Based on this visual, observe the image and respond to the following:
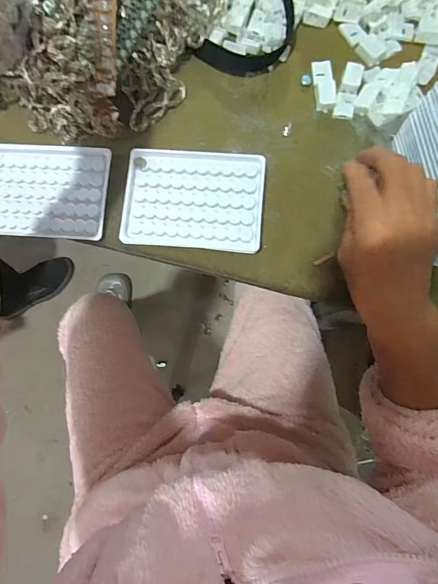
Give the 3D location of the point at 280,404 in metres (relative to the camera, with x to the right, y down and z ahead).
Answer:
(0.083, 0.152, 0.498)

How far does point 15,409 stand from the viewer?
1.041 meters

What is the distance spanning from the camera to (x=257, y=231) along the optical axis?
335 mm

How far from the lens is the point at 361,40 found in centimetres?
36.8

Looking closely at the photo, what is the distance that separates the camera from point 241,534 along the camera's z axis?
27.2cm

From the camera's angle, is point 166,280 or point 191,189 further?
point 166,280

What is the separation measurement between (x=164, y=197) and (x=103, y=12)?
0.542 feet

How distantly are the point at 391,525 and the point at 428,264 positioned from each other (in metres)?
0.191

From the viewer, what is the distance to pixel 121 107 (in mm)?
355

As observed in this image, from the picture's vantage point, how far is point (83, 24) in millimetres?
312

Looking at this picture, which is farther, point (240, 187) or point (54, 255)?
point (54, 255)

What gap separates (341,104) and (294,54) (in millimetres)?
75

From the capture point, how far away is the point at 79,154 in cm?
35.5

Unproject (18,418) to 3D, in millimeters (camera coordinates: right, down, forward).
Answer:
(-593, 372, 1046)

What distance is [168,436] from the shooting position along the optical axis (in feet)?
1.564

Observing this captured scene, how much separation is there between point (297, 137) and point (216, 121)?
0.084 m

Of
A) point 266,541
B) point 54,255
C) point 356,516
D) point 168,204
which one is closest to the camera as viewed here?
point 266,541

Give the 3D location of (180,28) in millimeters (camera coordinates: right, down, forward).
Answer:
(-39, -261, 348)

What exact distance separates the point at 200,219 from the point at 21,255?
0.843 meters

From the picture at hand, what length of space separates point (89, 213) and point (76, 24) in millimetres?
166

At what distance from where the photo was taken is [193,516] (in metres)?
0.271

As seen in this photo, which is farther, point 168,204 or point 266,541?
point 168,204

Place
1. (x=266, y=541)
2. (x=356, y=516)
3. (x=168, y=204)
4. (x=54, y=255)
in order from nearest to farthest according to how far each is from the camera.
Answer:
(x=266, y=541) < (x=356, y=516) < (x=168, y=204) < (x=54, y=255)
